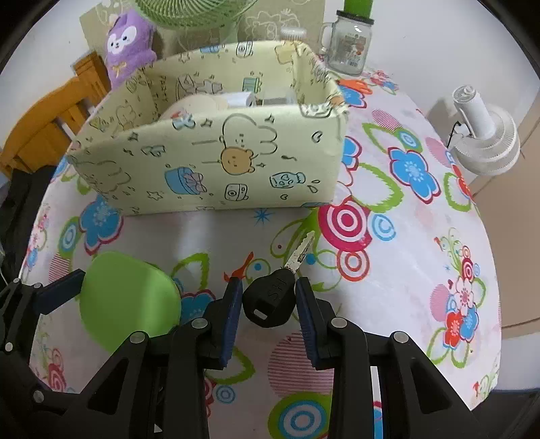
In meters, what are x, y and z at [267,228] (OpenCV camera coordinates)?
(-0.001, -0.002, 0.174)

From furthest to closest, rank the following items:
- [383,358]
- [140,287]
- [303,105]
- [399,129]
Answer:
1. [399,129]
2. [140,287]
3. [303,105]
4. [383,358]

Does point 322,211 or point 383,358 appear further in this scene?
point 322,211

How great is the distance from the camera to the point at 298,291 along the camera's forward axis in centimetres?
10.8

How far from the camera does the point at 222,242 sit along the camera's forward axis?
16.9cm

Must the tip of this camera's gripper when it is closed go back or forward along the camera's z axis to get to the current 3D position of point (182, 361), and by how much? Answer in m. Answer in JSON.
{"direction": "back", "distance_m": 0.073}

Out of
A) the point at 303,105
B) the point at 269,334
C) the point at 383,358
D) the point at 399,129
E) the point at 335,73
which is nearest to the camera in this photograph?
the point at 383,358

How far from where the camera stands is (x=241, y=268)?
0.161 m

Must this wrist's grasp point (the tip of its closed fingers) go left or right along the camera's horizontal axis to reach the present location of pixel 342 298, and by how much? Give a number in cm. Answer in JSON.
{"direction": "right", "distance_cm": 5.6}

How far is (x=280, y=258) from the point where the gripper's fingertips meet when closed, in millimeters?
39

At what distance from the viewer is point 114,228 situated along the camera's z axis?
0.577 ft

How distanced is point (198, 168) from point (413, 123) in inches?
13.55

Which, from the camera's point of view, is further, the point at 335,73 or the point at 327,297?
the point at 335,73

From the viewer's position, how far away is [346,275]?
6.19 inches

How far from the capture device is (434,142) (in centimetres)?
23.4

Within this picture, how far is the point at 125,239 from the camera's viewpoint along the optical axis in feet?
0.561

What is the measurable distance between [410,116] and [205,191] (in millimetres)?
359

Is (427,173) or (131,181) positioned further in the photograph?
(427,173)

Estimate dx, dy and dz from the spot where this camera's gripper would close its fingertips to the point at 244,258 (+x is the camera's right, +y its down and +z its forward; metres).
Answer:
(-0.020, -0.015, 0.035)

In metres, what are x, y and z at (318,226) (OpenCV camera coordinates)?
(0.043, -0.004, 0.175)

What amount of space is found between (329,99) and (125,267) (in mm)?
171

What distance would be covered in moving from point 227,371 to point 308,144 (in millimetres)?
163

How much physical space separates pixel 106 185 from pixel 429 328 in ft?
1.003

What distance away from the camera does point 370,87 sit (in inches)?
11.48

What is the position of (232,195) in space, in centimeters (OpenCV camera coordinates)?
(-2.7, -2.7, 15.2)

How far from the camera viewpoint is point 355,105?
255 mm

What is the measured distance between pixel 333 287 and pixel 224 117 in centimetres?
13.9
